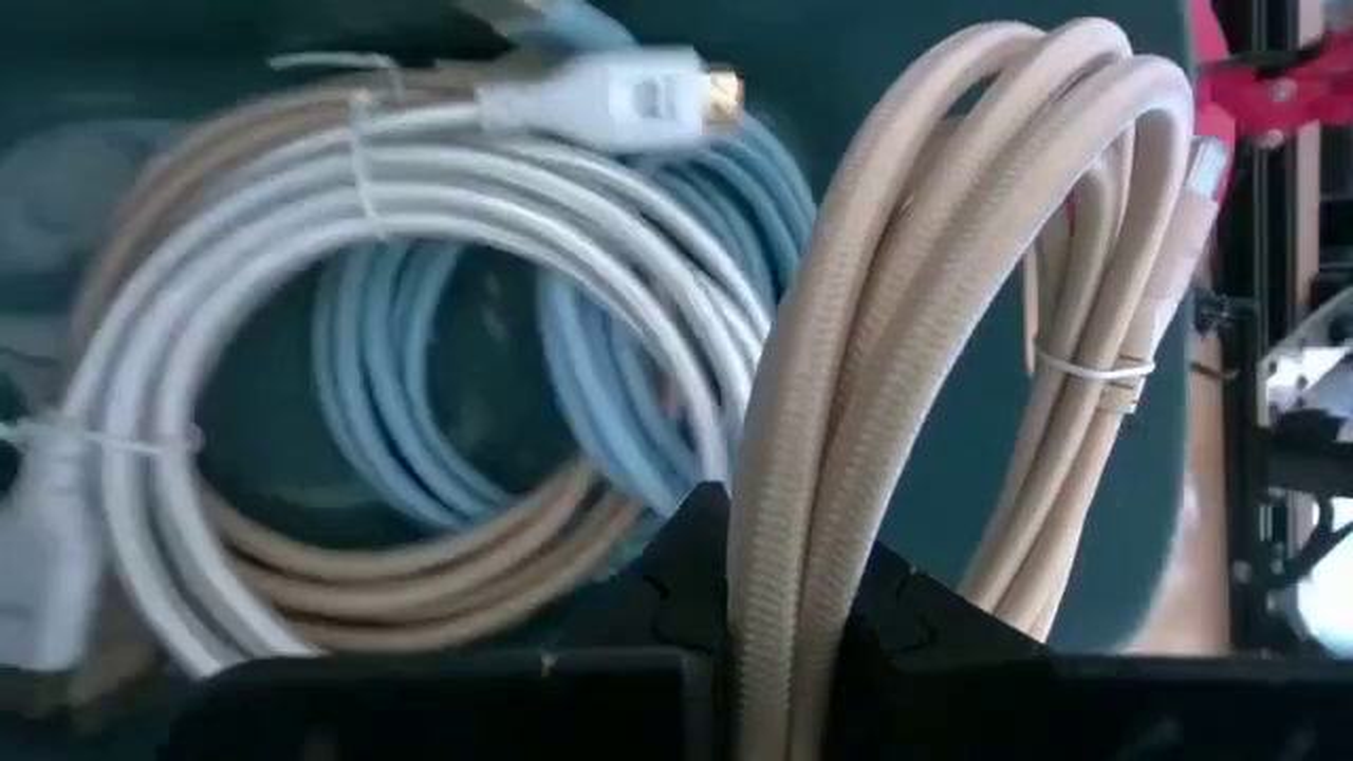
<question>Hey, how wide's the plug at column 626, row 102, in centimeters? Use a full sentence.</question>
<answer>To grasp the plug at column 626, row 102, the gripper must open about 1.9 cm.</answer>
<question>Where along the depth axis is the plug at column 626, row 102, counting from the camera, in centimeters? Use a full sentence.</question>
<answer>From the viewpoint of this photo, the plug at column 626, row 102 is 13.4 cm away.</answer>
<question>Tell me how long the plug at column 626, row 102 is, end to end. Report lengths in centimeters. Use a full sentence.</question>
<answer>Along its longest axis, the plug at column 626, row 102 measures 5.3 cm.</answer>
